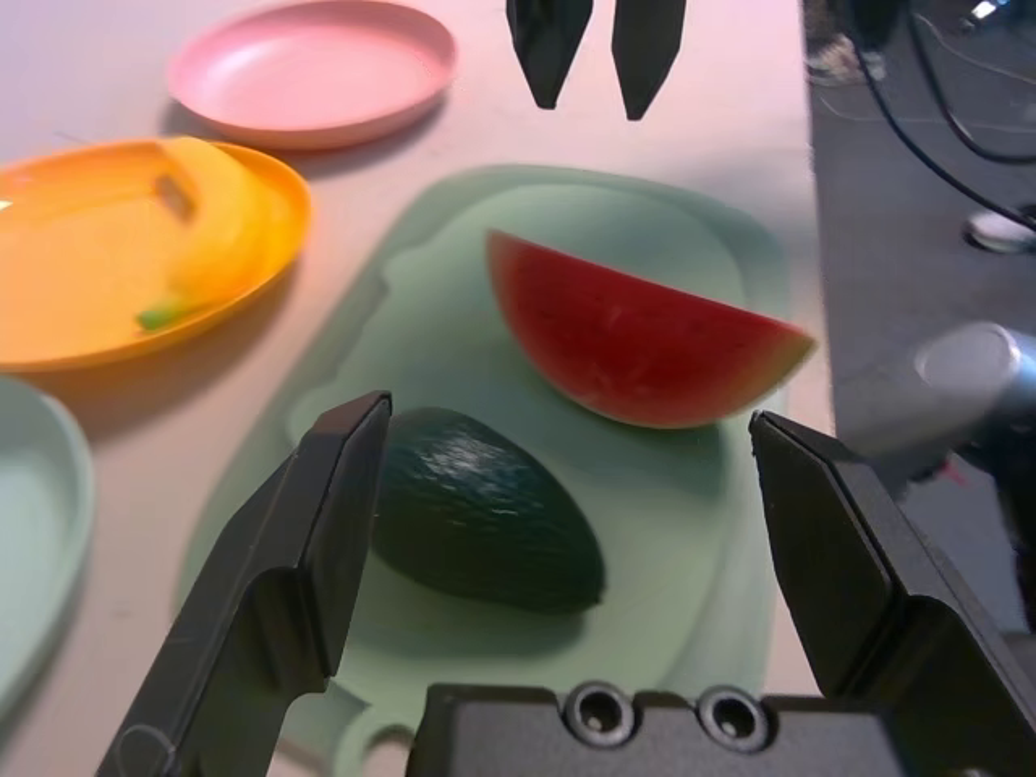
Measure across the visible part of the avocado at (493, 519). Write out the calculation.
Actual span ≈ 4.8 cm
Opposite edges: (477, 601), (509, 443)
Apparent span = √((509 - 477)² + (601 - 443)²) = 161 px
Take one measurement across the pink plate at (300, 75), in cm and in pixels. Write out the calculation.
Actual span ≈ 19.1 cm
Opposite edges: (169, 75), (452, 75)
Apparent span = 452 - 169 = 283 px
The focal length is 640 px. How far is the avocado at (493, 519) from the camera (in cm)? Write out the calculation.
Depth = focal length × actual span / apparent span = 640 × 4.8 / 161 = 19.1 cm
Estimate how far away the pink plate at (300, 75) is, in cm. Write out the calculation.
Depth = focal length × actual span / apparent span = 640 × 19.1 / 283 = 43.2 cm
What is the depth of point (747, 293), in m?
0.32
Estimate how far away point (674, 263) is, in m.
0.33
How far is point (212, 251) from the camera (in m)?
0.30
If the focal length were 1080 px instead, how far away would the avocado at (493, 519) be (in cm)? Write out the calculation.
Depth = focal length × actual span / apparent span = 1080 × 4.8 / 161 = 32.2 cm
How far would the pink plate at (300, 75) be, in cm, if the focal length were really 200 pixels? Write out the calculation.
Depth = focal length × actual span / apparent span = 200 × 19.1 / 283 = 13.5 cm
